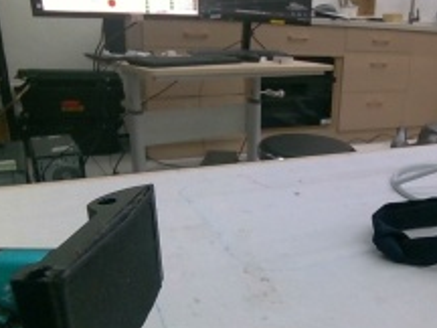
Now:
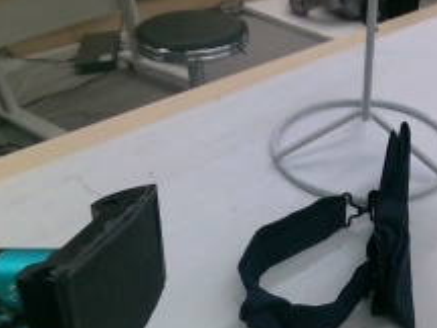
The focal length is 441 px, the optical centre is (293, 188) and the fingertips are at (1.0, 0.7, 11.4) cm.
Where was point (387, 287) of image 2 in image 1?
out of view
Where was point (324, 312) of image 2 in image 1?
[435, 245]
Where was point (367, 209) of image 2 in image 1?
out of view
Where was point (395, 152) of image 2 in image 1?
out of view
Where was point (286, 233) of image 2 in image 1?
[406, 209]
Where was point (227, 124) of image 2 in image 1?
[355, 167]
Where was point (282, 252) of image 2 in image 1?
[401, 222]
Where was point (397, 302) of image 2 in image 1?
out of view
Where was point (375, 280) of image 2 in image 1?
out of view
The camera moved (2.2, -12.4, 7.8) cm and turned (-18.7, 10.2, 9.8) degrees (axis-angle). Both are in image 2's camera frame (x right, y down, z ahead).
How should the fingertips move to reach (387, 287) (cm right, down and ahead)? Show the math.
Same point in image 1: out of view, so can't triangulate
Depth ≈ 20.3 cm
Right of the camera = (x - centre x) · depth / focal length = (387 - 293) · 20.3 / 441 = 4.3 cm
Down from the camera = (y - centre y) · depth / focal length = (287 - 188) · 20.3 / 441 = 4.6 cm
Offset = (right, down, depth) - fingertips = (4.3, 4.6, 20.3) - (1.0, 0.7, 11.4) = (3.3, 3.9, 8.9) cm
Between the fingers? no
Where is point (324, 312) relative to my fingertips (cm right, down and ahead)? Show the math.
Same point in image 1: (435, 245)
Lens distortion: small
Without the rotation = (435, 245) rotated by (18.7, -10.2, -9.8) degrees = (349, 82)
Parallax in y = 82 - 312 = -230 px
Pixels from centre = 82 - 188 = -106 px
Depth = (focal length · move down - pixels from centre · move ahead) / parallax = (441 · (-12.4) - (-106) · 7.8) / (-230) = (-5468.4 - (-826.8)) / (-230) = -4641.6 / (-230) = 20.2 cm
Right of the camera = (x - centre x) · depth / focal length = (324 - 293) · 20.2 / 441 = 1.4 cm
Down from the camera = (y - centre y) · depth / focal length = (312 - 188) · 20.2 / 441 = 5.7 cm
Offset = (right, down, depth) - fingertips = (1.4, 5.7, 20.2) - (1.0, 0.7, 11.4) = (0.4, 5.0, 8.8) cm
Between the fingers? no
